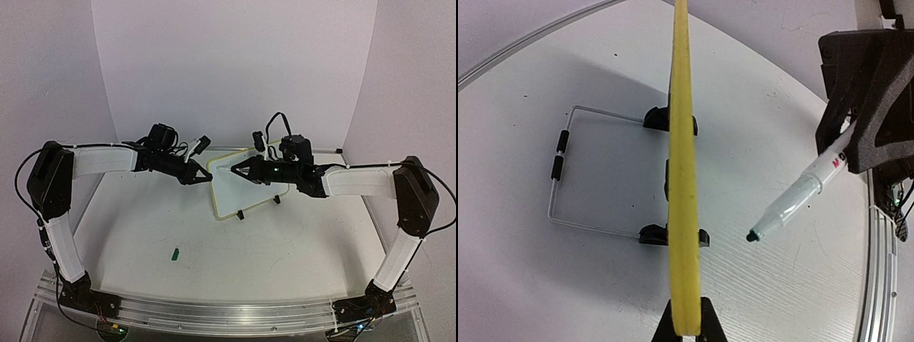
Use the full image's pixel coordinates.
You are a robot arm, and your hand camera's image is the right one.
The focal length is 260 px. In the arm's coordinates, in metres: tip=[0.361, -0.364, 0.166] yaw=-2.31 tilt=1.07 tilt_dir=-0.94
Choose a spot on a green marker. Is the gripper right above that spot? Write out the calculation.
Green marker: pixel (801, 197)
Where the gripper would land: (635, 316)
Gap right in the image ~ 0.020 m
Gap up in the image ~ 0.029 m
Image right, in the arm's axes = (cos(yaw), sin(yaw)) = (cos(-2.31), sin(-2.31)) = (-0.674, -0.739)
Image up, in the arm's axes = (-sin(yaw), cos(yaw)) = (0.739, -0.674)
Move = gap right * image right + gap up * image up = 0.020 * (-0.674, -0.739) + 0.029 * (0.739, -0.674) = (0.008, -0.034) m
Goal = tip + move = (0.361, -0.364) + (0.008, -0.034) = (0.369, -0.398) m
Distance to move = sqrt(0.008**2 + (-0.034)**2) = 0.035 m
Lined up (within 0.02 m)? 0.035 >= 0.02, so no
